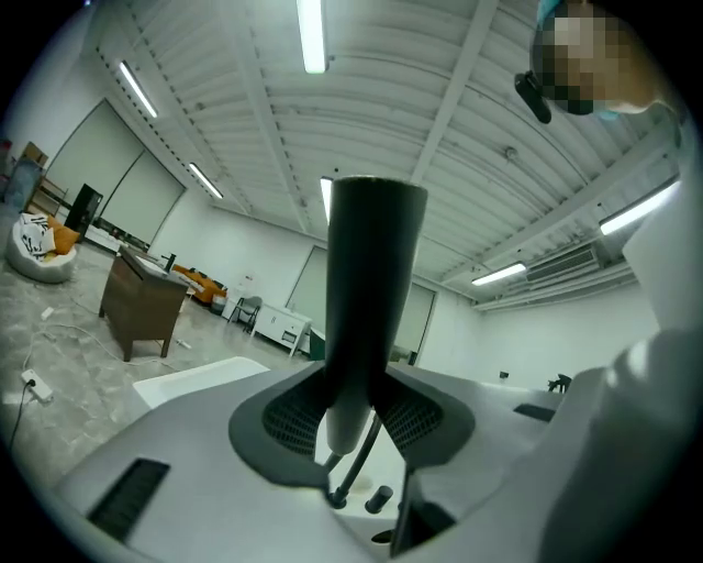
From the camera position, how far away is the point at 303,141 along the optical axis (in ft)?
5.77

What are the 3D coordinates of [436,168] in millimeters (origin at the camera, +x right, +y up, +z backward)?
(971, 1276, -1552)

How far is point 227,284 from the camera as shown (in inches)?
148.71

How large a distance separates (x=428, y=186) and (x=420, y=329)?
10.598 ft

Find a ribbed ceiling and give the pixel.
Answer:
(385, 99)

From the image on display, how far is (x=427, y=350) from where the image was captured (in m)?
3.67

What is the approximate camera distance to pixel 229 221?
4.12 m

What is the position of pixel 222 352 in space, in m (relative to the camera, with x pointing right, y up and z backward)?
(-1.746, -0.970, -1.831)

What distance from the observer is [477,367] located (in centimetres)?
334.9

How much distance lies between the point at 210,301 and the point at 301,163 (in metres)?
3.58

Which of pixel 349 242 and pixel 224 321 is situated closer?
pixel 349 242

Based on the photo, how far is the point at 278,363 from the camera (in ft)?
7.99

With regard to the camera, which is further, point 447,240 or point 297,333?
point 297,333

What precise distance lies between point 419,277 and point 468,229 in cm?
208.7

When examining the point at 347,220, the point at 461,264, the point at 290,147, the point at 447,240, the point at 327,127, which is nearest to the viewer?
the point at 347,220

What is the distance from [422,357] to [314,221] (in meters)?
4.16

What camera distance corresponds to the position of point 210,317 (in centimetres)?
275.9

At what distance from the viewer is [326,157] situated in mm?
1950
